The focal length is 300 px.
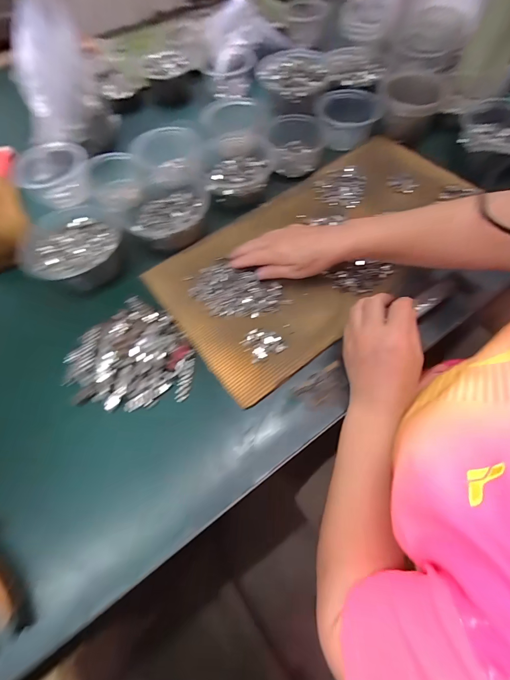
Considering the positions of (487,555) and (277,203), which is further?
(277,203)

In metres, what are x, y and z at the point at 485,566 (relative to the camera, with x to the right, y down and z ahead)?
(0.127, 0.125, 0.164)

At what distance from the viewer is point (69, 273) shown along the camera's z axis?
0.398 m

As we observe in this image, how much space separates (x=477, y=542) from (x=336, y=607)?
0.157 meters

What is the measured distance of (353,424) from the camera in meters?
0.311

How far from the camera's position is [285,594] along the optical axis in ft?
2.711

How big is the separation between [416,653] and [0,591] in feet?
1.166

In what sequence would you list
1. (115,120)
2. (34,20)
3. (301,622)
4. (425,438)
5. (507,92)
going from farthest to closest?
(301,622)
(115,120)
(507,92)
(34,20)
(425,438)

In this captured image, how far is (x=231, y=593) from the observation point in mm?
804

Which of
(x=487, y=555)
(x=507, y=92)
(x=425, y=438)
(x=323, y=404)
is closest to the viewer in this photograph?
(x=487, y=555)

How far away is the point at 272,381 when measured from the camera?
371 mm

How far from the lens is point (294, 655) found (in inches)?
29.42

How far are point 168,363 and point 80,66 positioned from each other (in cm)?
61.7

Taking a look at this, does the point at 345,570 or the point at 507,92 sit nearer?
the point at 345,570

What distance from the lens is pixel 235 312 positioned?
0.416 meters

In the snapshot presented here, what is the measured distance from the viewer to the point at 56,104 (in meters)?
0.547

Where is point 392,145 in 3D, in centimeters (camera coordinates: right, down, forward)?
(25.7, -36.1, 55.3)

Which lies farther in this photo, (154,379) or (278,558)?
(278,558)

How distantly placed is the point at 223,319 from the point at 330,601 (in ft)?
1.055

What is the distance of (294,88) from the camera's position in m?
0.531

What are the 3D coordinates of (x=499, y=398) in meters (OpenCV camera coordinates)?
(0.193, 0.046, 0.234)

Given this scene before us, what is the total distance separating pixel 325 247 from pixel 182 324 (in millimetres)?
215

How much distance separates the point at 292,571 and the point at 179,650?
13.92 inches
